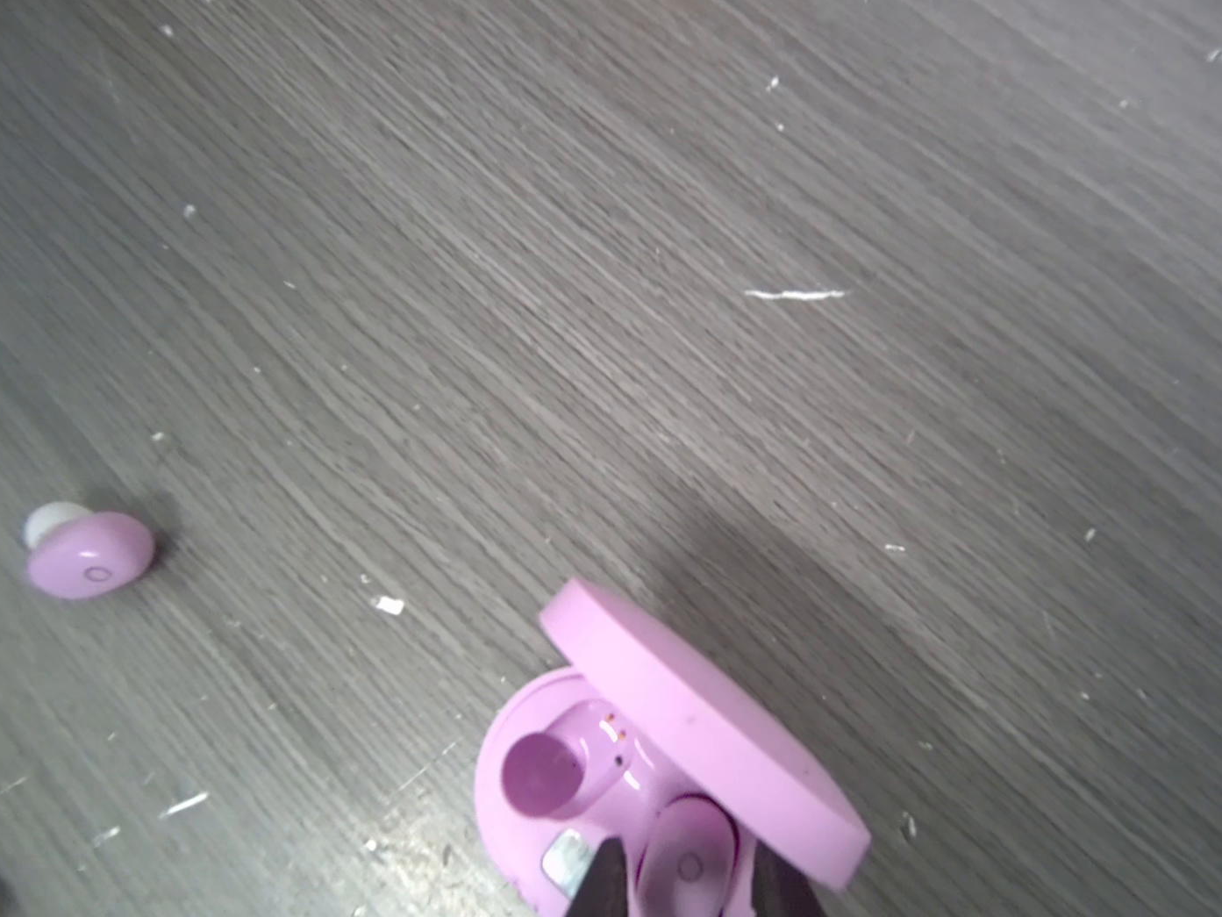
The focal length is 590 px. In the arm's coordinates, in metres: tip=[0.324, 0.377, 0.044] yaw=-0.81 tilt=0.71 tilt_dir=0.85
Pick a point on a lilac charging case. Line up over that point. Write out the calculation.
Lilac charging case: at (528, 820)
Going straight down, the gripper lands at: (693, 850)
Offset right in the image ≈ -0.029 m
Offset up in the image ≈ 0.004 m
Image right, in the arm's axes = (cos(yaw), sin(yaw)) = (cos(-0.81), sin(-0.81)) = (0.689, -0.724)
Image up, in the arm's axes = (-sin(yaw), cos(yaw)) = (0.724, 0.689)
Move = offset right · image right + offset up · image up = -0.029 · (0.689, -0.724) + 0.004 · (0.724, 0.689) = (-0.017, 0.024) m
Goal = tip + move = (0.324, 0.377) + (-0.017, 0.024) = (0.307, 0.401) m
Distance to move = √((-0.017)² + 0.024²) = 0.029 m
Lined up before the move (within 0.02 m)? 0.029 ≥ 0.02, so no
